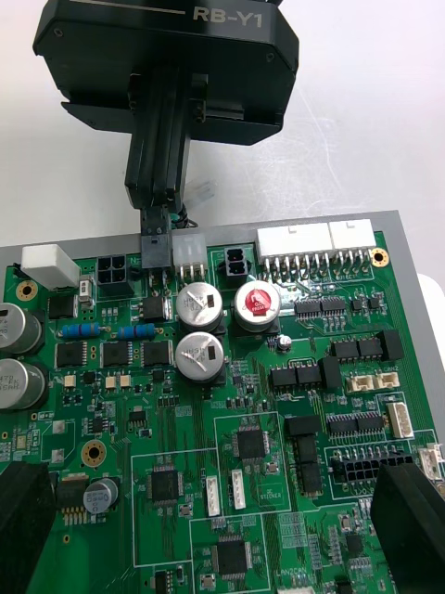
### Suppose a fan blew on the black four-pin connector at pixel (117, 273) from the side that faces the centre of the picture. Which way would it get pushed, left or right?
Left.

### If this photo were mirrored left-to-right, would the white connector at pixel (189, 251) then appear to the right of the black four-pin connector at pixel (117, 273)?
No.

